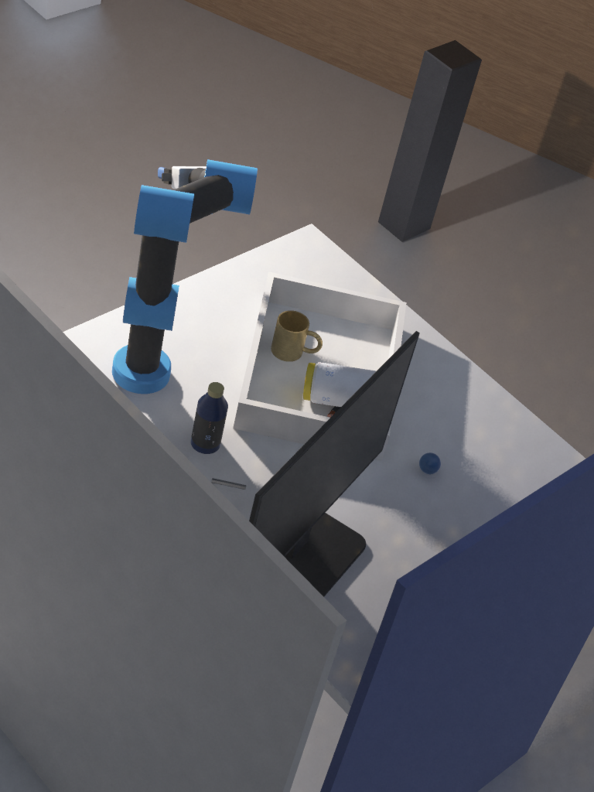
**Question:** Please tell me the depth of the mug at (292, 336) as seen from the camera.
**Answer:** 10.2 feet

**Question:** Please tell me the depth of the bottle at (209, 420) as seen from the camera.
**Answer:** 9.5 feet

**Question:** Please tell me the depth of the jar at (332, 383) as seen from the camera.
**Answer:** 9.9 feet

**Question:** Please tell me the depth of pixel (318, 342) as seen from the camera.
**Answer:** 10.3 feet

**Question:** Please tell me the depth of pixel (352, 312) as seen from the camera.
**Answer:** 10.7 feet

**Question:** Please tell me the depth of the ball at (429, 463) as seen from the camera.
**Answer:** 9.8 feet

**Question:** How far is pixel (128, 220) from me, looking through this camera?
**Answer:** 15.8 feet

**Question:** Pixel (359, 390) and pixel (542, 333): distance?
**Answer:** 7.6 feet

